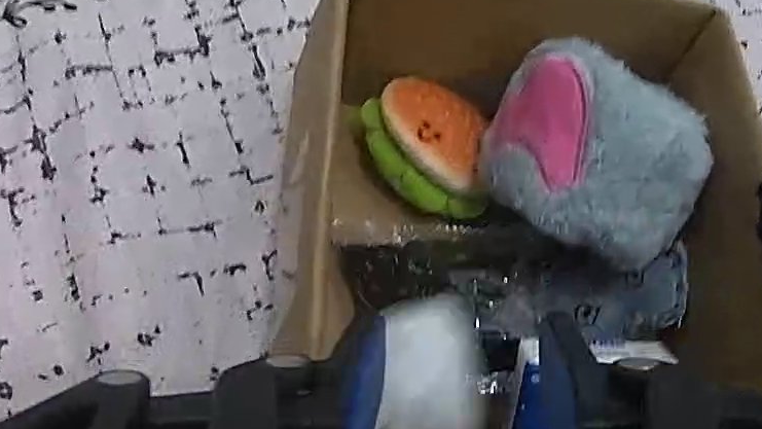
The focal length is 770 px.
Width-wise, the blue plush toy comes in at 79 mm.
Checking the cardboard box against the blue plush toy, the farther from the camera turns out to be the cardboard box.
